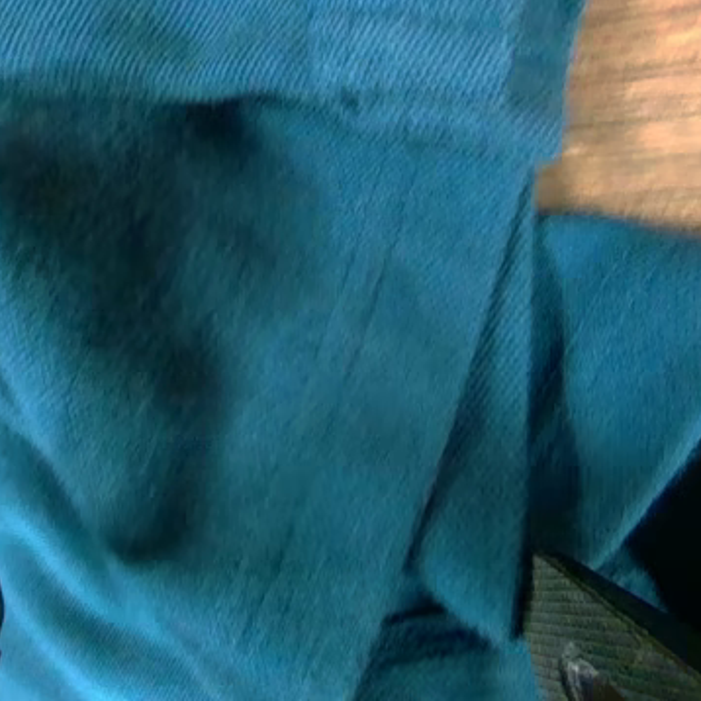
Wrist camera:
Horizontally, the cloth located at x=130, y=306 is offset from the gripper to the left.
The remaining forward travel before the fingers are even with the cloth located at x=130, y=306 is 1.4 in.
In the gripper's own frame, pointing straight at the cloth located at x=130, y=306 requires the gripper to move up.
